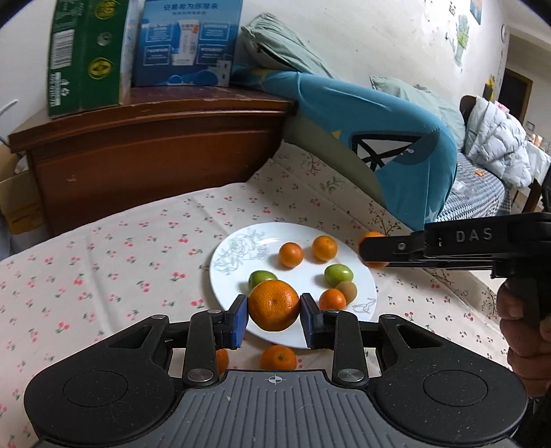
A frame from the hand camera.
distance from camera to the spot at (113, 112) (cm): 26.3
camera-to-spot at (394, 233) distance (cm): 33.5
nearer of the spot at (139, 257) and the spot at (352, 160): spot at (139, 257)
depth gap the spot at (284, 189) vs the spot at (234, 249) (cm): 12.9
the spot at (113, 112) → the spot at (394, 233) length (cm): 42.2
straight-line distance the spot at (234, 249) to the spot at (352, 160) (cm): 21.8
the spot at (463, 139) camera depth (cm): 127.9
